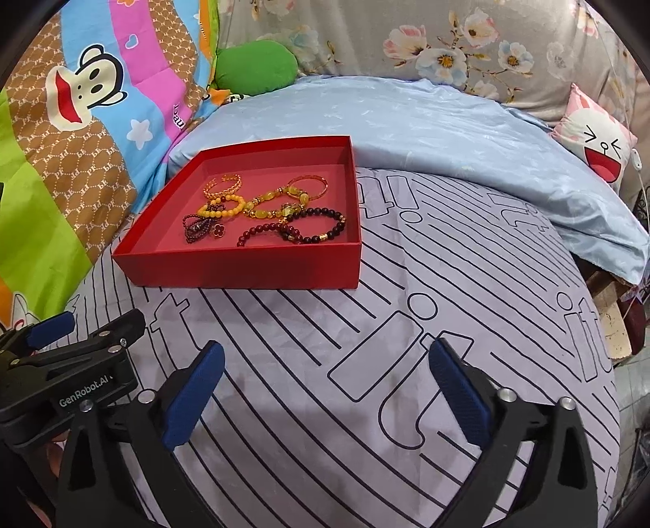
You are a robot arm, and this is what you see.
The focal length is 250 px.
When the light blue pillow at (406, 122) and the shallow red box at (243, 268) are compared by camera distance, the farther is the light blue pillow.
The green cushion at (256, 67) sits 26.6 inches from the camera.
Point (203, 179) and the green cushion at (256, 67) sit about 27.3 inches from each other.
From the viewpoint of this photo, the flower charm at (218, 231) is 10.1 inches away.
